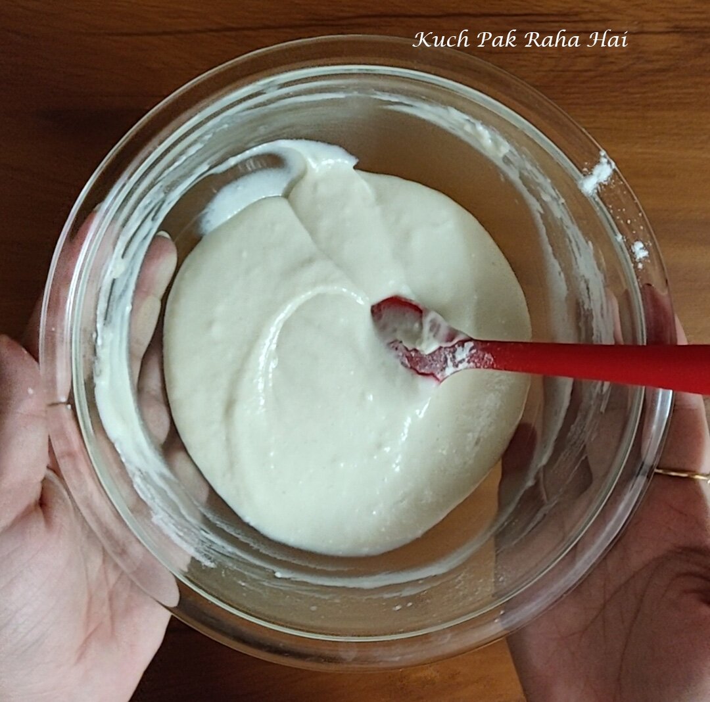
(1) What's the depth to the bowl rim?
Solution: The bowl rim sits about 40.6 cm away.
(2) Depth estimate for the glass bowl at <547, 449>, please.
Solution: 44.3 cm, roughly.
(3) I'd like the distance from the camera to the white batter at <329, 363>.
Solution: Roughly 43.7 cm from the viewpoint.
